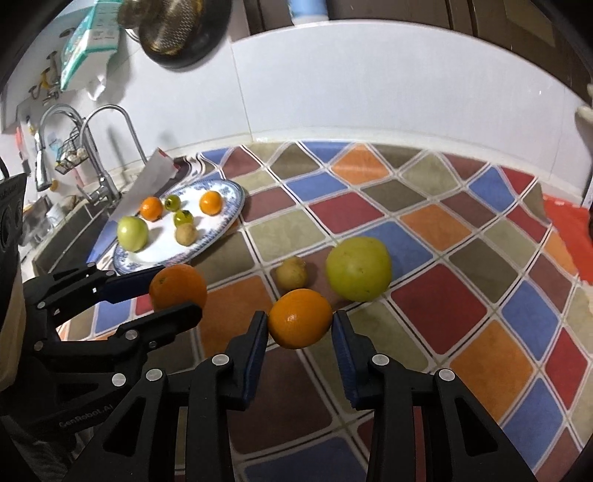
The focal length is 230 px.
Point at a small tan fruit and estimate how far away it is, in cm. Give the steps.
Position in the image: (291, 273)
Edges: (276, 277), (306, 270)
Apparent size = √((306 - 276)² + (277 - 270)²) = 31 px
Physical size ≈ 2.5 cm
Distance = focal length · physical size / apparent size = 230 · 2.5 / 31 = 18.5 cm
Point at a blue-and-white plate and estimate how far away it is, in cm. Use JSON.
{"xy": [161, 250], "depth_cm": 25.8}
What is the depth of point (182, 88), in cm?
32.5
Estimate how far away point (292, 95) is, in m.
0.306
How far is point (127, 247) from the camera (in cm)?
24.4
